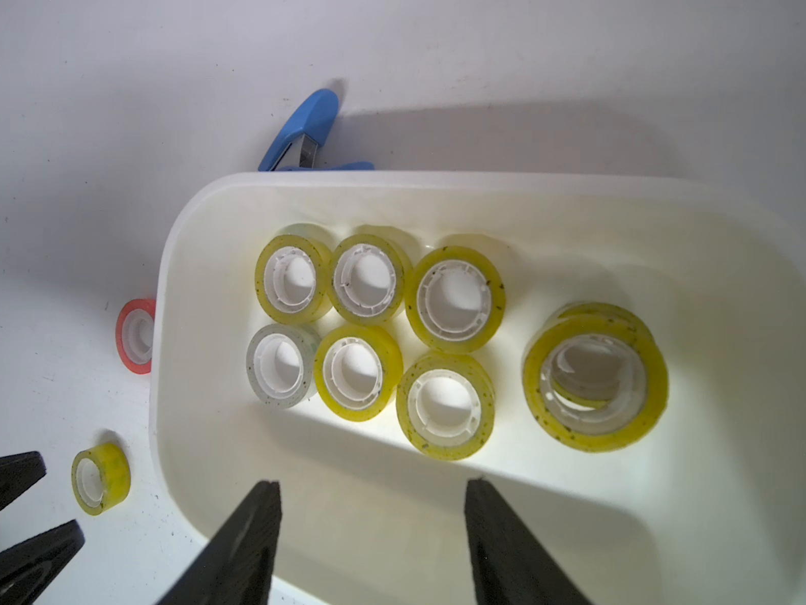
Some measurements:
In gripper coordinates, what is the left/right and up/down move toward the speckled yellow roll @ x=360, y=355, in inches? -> left 0.2 in, down 1.1 in
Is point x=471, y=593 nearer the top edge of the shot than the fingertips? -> no
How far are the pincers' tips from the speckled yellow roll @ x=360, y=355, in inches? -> 4.3 in
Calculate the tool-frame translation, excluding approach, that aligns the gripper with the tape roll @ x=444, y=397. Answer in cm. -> right 4.1 cm, down 3.9 cm
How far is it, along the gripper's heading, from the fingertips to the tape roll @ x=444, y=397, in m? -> 0.083 m
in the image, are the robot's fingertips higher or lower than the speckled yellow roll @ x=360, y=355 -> lower
